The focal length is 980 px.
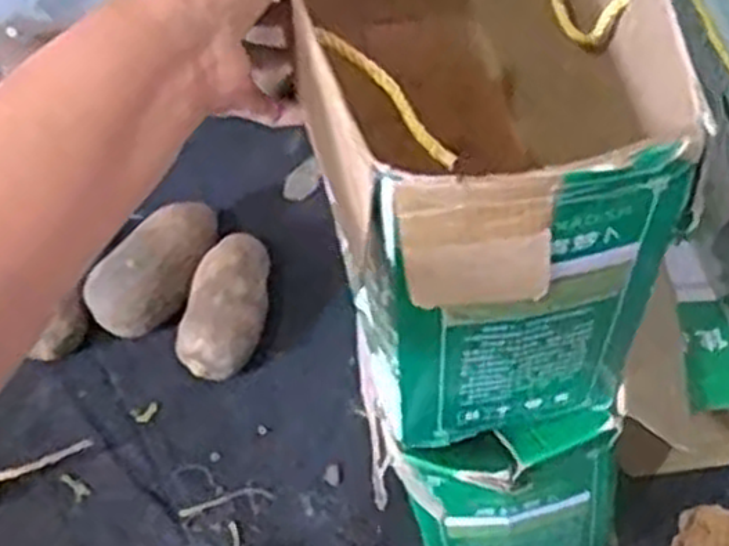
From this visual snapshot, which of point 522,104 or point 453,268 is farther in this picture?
point 522,104

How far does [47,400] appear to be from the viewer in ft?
3.067

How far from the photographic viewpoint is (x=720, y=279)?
74.8 centimetres

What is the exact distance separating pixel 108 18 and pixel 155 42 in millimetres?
17

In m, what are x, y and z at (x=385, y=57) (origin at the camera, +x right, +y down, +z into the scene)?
(0.018, -0.164, 0.744)

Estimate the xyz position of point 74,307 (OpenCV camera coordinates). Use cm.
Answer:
(-24.4, 2.9, 91.4)

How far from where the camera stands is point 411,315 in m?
0.458

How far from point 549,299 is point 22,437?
60.9 centimetres

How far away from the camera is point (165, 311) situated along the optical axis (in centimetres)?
94.2

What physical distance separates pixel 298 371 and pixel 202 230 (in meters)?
0.166

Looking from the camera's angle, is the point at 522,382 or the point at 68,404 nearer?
the point at 522,382

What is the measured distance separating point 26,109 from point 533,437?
0.356 meters

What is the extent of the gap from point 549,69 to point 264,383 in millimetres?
380

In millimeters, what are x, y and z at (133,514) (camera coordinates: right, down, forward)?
(-184, 200, 867)

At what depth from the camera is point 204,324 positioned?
2.930ft

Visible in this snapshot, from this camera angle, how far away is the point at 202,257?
0.937 m

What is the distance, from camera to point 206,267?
0.930 meters

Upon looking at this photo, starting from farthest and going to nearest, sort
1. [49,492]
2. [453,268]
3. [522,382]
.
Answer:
[49,492] > [522,382] > [453,268]

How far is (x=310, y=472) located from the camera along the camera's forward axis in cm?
86.4

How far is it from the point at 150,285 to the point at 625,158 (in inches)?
24.42

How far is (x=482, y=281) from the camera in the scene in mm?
433

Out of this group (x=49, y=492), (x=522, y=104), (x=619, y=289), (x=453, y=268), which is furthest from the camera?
(x=49, y=492)
